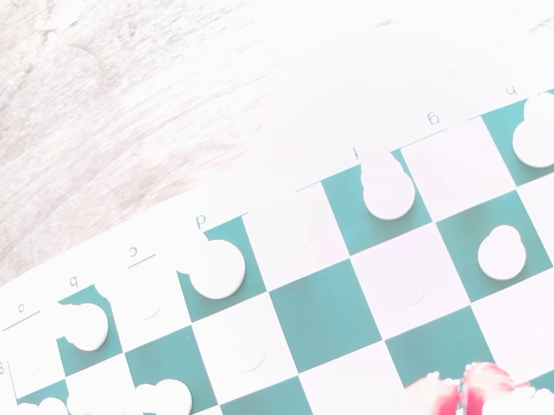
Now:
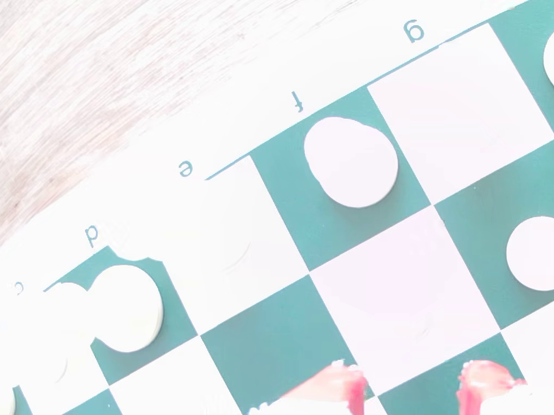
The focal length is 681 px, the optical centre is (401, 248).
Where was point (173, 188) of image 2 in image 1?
[267, 196]
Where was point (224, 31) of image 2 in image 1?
[312, 105]
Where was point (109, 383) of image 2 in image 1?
[192, 321]
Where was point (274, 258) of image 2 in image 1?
[327, 246]
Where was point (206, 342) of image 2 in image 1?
[272, 296]
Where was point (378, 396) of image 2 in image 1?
[384, 340]
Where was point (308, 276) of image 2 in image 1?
[348, 259]
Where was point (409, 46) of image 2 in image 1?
[429, 127]
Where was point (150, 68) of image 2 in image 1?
[259, 121]
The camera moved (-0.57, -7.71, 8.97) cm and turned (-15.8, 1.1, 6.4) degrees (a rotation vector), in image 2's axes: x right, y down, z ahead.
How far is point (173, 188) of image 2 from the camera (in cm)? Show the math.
Match in image 1: (267, 196)
Lens distortion: too large to triangulate
Depth by eye ≈ 18.7 cm
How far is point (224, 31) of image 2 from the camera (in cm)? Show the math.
Match in image 1: (312, 105)
Lens distortion: too large to triangulate
Depth by eye ≈ 18.7 cm
